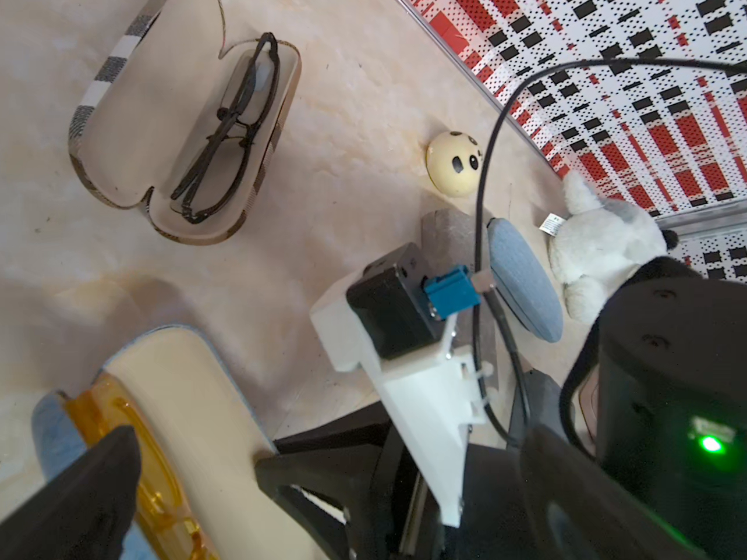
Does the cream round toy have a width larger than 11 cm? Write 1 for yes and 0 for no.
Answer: 0
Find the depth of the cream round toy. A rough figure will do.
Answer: about 40 cm
